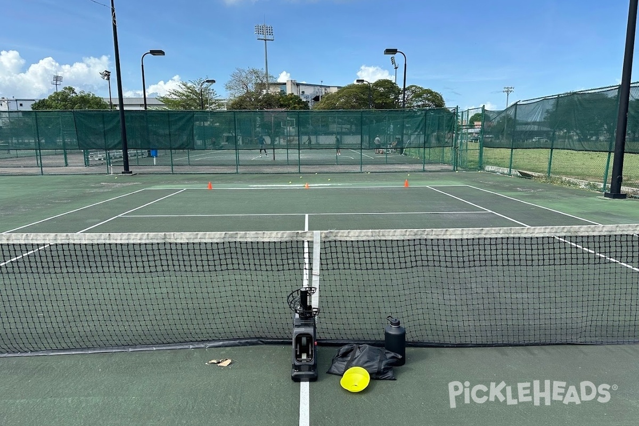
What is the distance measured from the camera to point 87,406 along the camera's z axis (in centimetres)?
318

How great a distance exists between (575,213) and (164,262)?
9.21m

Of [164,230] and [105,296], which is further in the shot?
[164,230]

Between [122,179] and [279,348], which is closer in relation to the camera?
[279,348]

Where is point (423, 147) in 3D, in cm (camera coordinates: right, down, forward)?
(523, -332, 2138)

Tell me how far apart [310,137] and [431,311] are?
1718 cm

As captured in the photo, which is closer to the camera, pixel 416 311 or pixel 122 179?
pixel 416 311

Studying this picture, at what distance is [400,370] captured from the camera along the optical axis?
3625 millimetres

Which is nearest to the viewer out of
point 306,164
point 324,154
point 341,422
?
point 341,422

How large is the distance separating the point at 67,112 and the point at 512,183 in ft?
66.9

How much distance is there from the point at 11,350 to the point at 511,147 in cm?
1849

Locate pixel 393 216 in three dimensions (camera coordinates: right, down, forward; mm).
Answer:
(1748, 82, 10031)

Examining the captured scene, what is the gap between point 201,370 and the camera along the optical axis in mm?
3631

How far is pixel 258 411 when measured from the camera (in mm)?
3105

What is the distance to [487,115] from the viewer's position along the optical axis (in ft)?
67.1

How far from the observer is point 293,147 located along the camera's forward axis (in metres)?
20.8

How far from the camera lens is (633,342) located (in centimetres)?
402

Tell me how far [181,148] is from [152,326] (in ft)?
58.1

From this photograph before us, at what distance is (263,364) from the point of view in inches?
147

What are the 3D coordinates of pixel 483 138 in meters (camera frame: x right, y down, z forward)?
(7.97, -3.61, 20.59)

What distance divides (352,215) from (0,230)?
7447mm

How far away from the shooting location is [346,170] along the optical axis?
22.5 meters

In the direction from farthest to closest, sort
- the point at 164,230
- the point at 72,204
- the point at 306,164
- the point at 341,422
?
the point at 306,164
the point at 72,204
the point at 164,230
the point at 341,422
